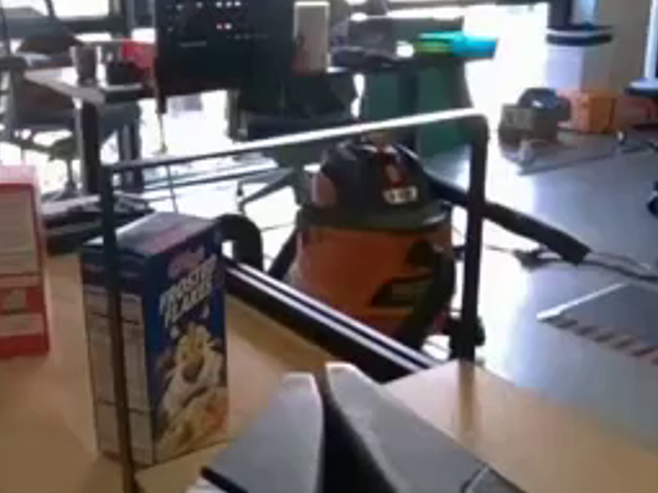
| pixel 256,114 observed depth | 3.258 m |
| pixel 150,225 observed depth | 0.442 m |
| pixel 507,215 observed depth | 2.339 m |
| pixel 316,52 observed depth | 2.808 m |
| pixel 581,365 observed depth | 2.512 m |
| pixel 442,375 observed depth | 0.450 m |
